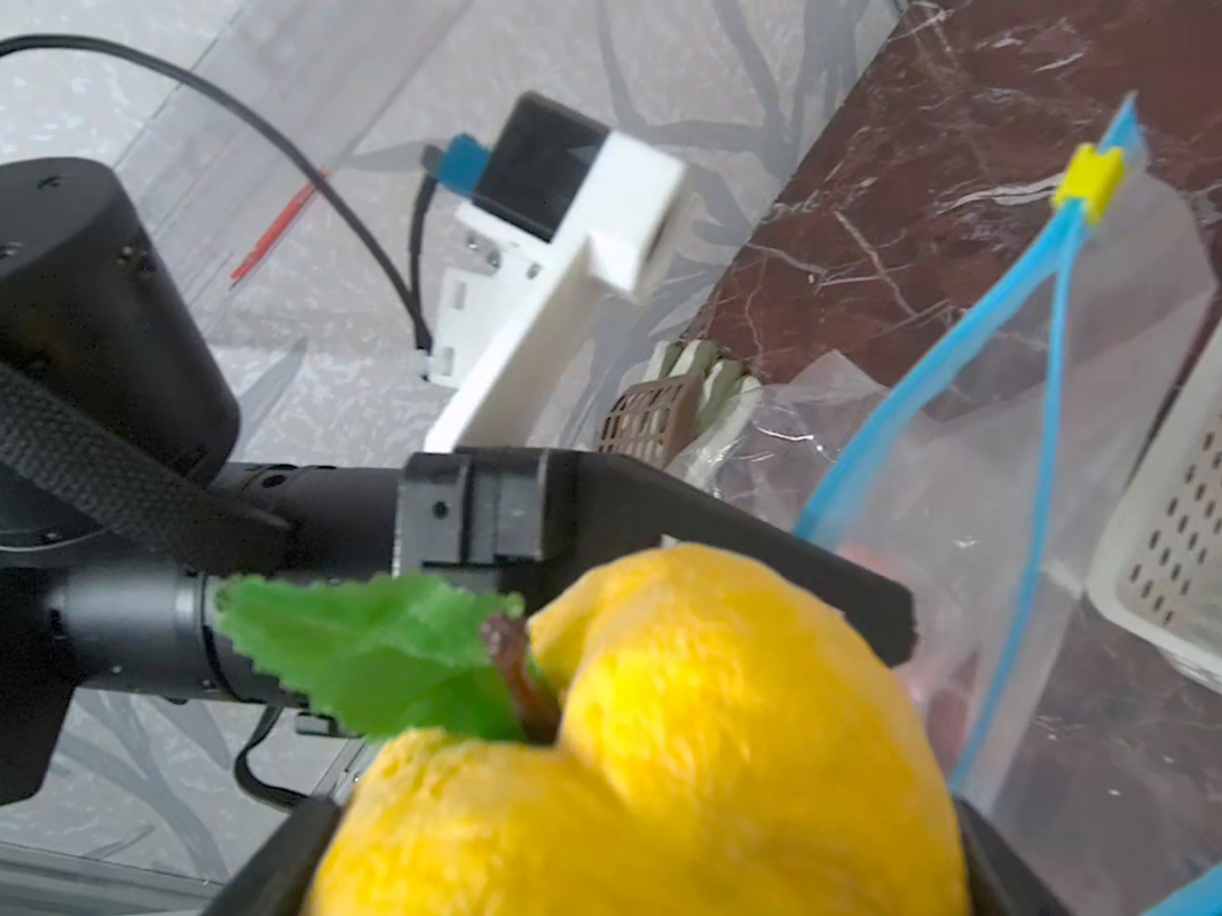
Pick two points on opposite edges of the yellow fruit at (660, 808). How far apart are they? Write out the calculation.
Actual size ≈ 5.9 cm
Edges: (349, 808), (952, 808)
Size in the image = 952 - 349 = 603 px
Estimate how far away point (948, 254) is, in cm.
53.8
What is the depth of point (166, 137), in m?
0.51
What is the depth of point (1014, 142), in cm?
54.9
